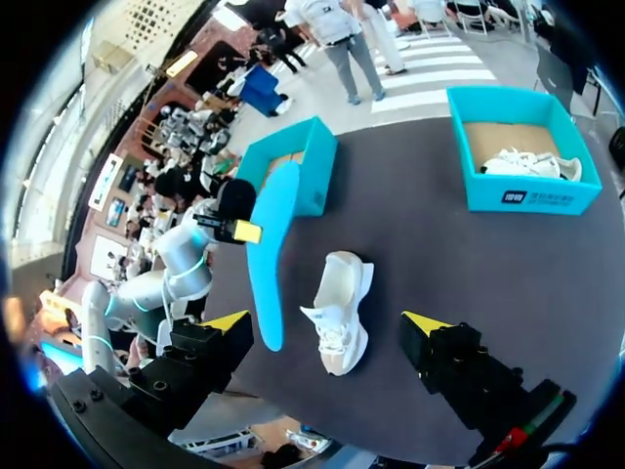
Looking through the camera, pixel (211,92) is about 3.86m away.
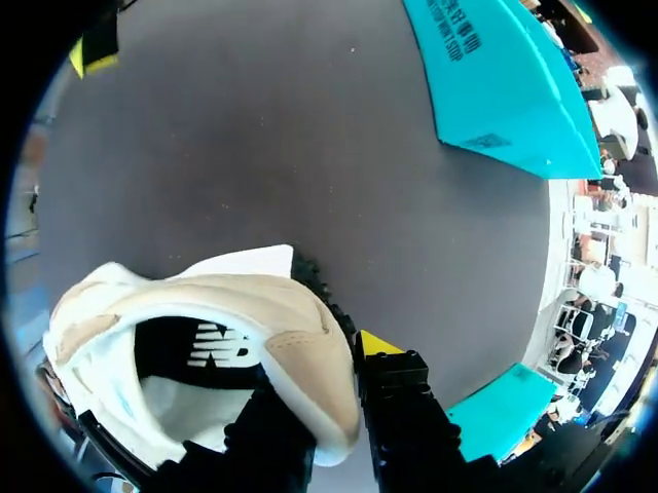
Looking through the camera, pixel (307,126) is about 0.16m away.
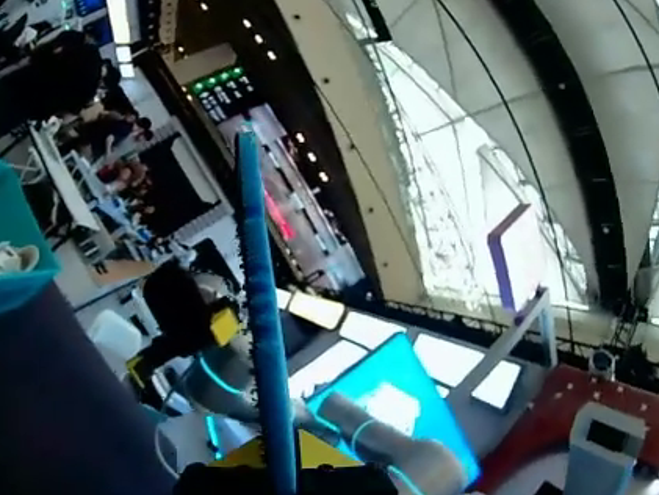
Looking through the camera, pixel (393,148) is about 5.83m away.
